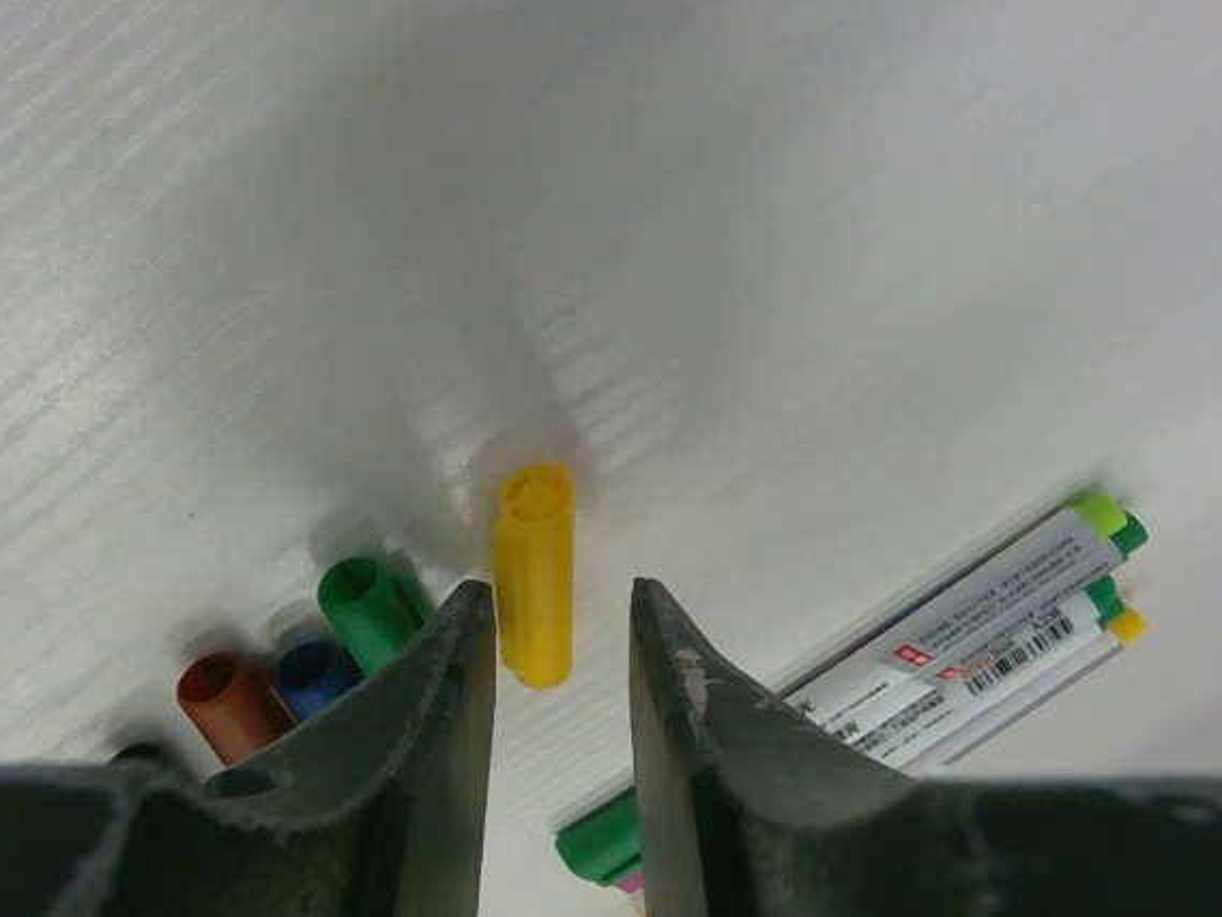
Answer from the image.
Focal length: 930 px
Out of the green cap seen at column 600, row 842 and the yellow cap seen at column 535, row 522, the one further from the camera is the green cap.
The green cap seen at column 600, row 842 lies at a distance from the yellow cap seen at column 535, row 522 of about ten centimetres.
